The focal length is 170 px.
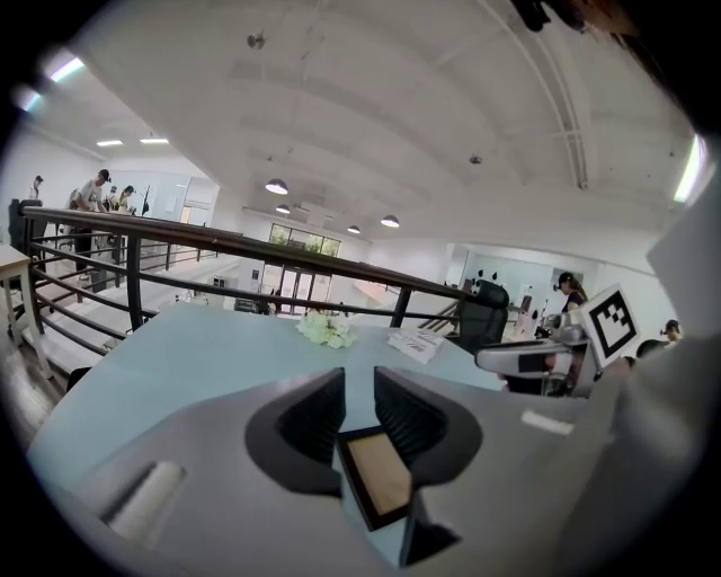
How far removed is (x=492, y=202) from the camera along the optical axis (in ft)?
9.988

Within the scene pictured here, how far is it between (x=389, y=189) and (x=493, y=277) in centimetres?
414.1

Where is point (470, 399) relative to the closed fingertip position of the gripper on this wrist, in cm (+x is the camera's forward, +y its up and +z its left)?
(-5.4, 0.5, -3.8)

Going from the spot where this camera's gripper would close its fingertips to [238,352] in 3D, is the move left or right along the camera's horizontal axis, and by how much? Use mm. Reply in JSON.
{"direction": "left", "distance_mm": 300}

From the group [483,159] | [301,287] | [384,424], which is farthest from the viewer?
[301,287]

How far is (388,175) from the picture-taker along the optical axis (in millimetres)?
3963

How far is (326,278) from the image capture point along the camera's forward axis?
285.60 inches

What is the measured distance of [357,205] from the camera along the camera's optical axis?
234.52 inches

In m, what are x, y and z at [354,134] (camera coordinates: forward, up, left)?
(2.815, 3.080, 0.149)

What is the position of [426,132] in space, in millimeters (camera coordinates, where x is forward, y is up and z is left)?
(2365, 2778, -1185)

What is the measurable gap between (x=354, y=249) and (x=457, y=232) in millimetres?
4000

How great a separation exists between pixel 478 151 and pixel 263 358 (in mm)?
4118

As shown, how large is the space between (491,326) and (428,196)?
4.539 metres

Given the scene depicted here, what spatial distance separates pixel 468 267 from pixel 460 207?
2.123m

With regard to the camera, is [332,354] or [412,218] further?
[412,218]

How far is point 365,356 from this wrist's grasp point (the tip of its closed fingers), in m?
0.418

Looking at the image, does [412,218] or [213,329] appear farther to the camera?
[412,218]

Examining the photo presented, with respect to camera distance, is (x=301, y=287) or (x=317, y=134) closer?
(x=317, y=134)

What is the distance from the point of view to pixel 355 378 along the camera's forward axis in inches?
15.08

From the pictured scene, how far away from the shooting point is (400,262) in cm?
572.2

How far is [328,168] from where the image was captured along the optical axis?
4082 millimetres

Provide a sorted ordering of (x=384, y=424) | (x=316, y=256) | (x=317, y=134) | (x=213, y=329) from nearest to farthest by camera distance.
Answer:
1. (x=384, y=424)
2. (x=213, y=329)
3. (x=316, y=256)
4. (x=317, y=134)

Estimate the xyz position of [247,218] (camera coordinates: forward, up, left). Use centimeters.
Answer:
(536.3, 245.5, 424.3)

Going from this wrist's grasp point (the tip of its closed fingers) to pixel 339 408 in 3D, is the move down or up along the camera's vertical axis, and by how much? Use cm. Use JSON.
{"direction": "down", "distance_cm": 2.5}

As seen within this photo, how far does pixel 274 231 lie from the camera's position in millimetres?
5942

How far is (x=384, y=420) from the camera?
8.9 cm

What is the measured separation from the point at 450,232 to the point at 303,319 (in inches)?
179.24
